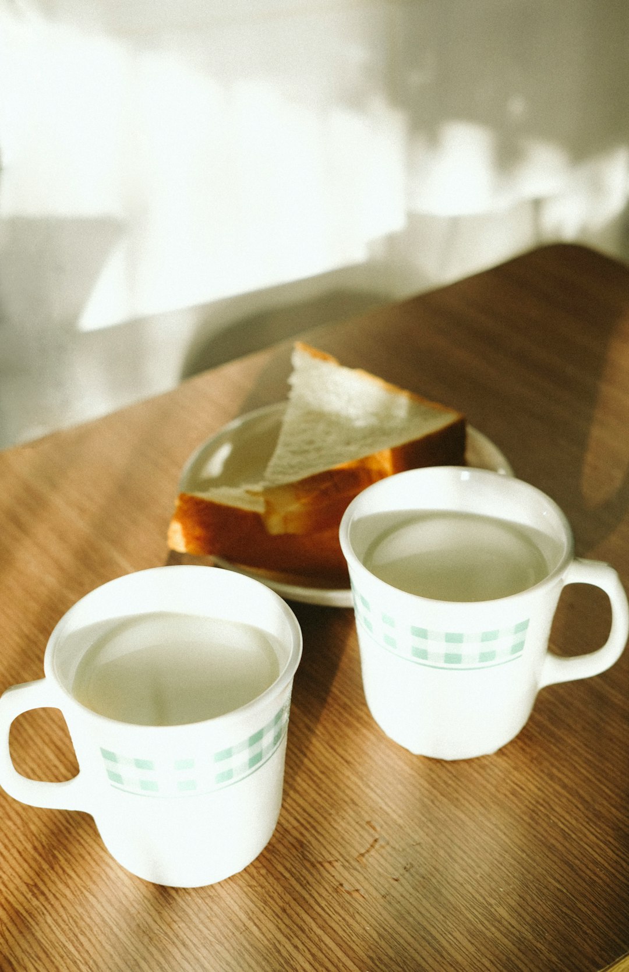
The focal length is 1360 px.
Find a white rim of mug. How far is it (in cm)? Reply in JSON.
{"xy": [182, 725], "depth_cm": 42.7}
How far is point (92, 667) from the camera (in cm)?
46.1
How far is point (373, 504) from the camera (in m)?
0.512
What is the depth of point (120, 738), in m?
0.424
